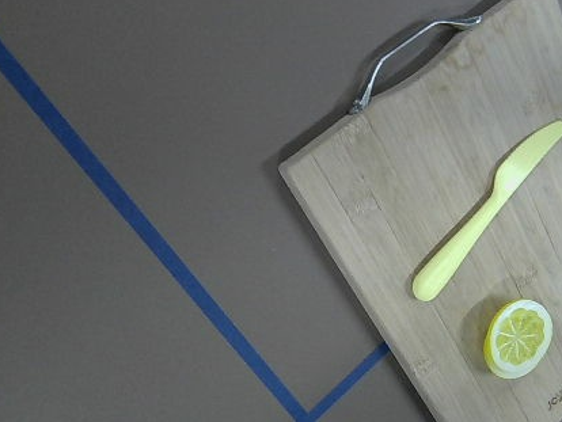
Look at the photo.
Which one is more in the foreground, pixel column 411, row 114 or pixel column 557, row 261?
Pixel column 411, row 114.
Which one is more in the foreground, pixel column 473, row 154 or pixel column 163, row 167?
Pixel column 163, row 167.
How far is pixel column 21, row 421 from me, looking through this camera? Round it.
~15 inches.
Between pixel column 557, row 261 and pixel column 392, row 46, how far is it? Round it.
~9 inches.
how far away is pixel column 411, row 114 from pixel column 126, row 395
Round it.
~10 inches.
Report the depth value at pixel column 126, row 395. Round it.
~16 inches.
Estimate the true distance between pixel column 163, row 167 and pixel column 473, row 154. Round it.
~8 inches.
